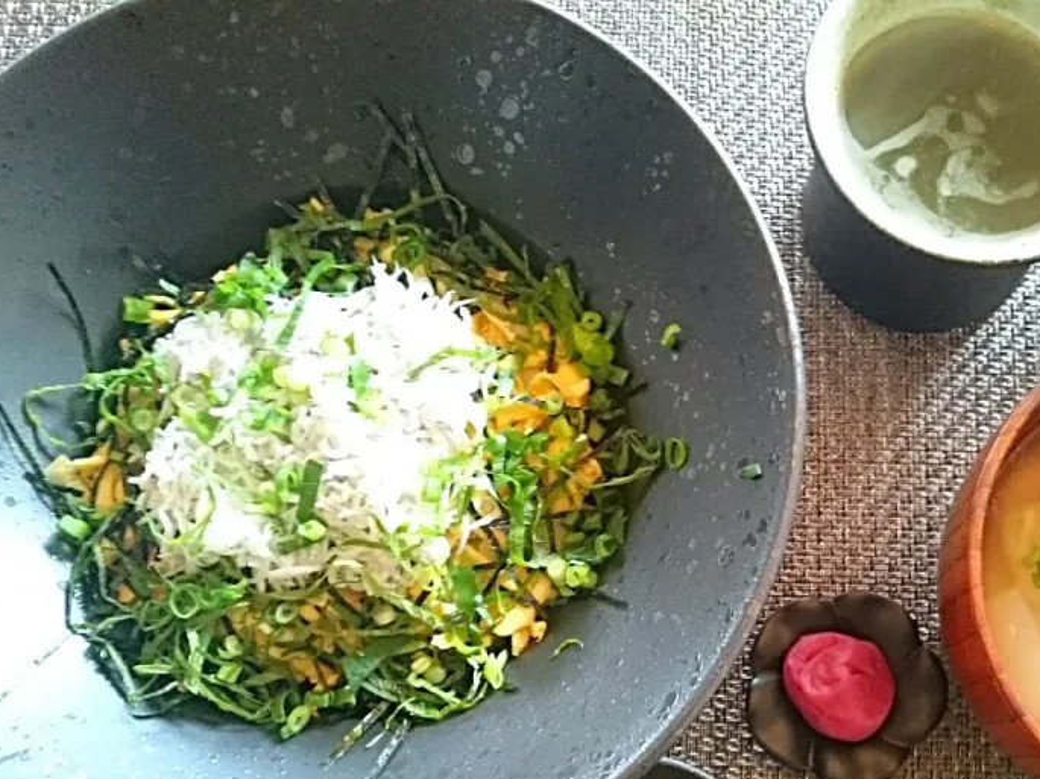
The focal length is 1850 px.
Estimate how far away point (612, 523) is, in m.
0.478
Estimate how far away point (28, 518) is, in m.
0.460
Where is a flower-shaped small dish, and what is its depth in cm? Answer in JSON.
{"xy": [902, 712], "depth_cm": 50.3}
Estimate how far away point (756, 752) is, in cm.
51.0
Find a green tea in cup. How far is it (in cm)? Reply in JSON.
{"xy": [967, 123], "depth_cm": 51.4}
